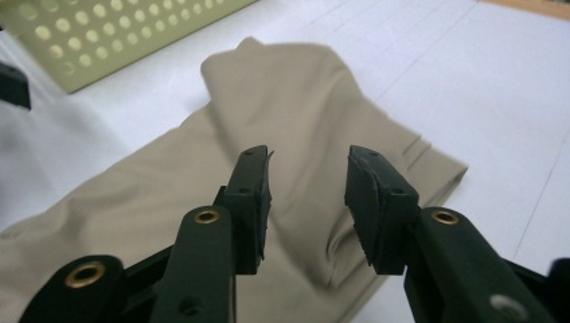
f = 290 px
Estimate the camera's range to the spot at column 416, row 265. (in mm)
Approx. 70 millimeters.
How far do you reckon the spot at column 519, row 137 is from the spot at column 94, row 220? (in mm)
Approx. 282 millimeters.
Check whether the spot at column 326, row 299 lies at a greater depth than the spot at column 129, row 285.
Yes.
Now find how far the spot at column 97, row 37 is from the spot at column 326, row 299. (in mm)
Approx. 272 millimeters.
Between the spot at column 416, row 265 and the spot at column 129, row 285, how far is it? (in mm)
Approx. 64 millimeters.
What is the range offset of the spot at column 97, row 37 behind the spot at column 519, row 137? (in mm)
Approx. 46 millimeters.
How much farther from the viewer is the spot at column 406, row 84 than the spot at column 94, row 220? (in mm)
Approx. 73 millimeters.
